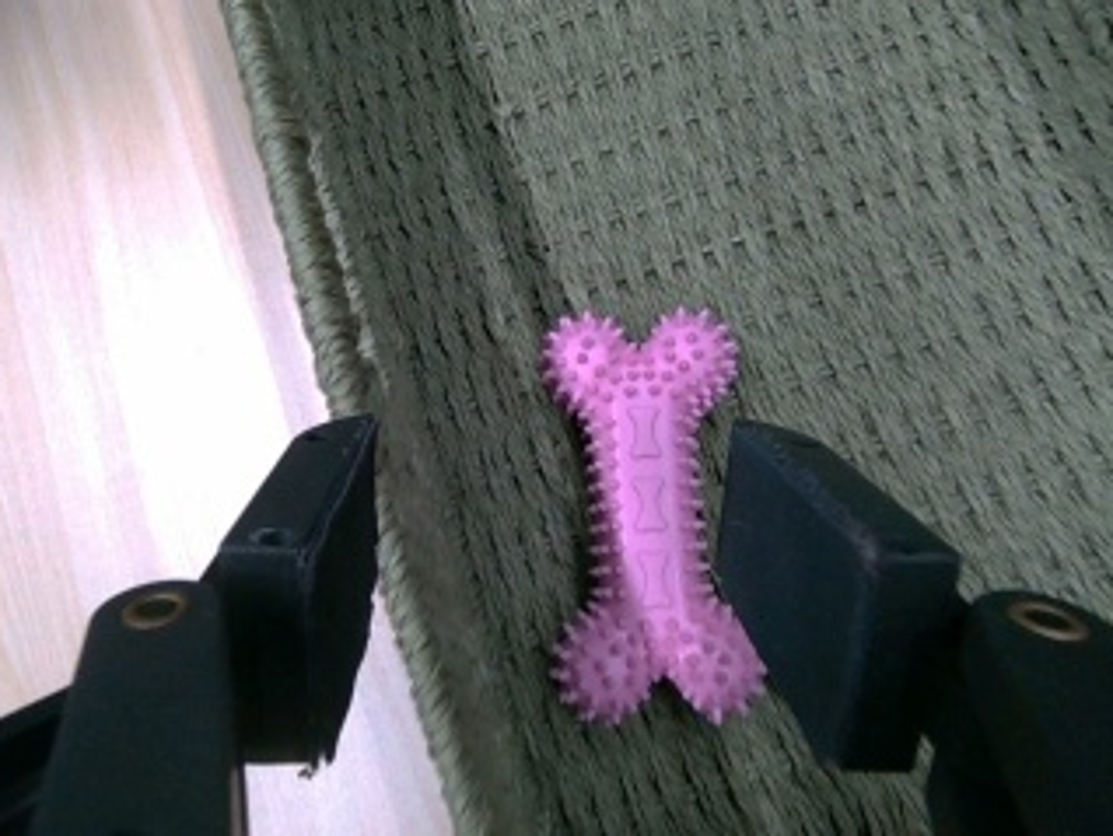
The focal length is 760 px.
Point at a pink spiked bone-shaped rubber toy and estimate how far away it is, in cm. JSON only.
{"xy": [652, 631], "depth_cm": 20.1}
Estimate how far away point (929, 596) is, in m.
0.07
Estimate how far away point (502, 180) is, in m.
0.26
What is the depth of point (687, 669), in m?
0.20
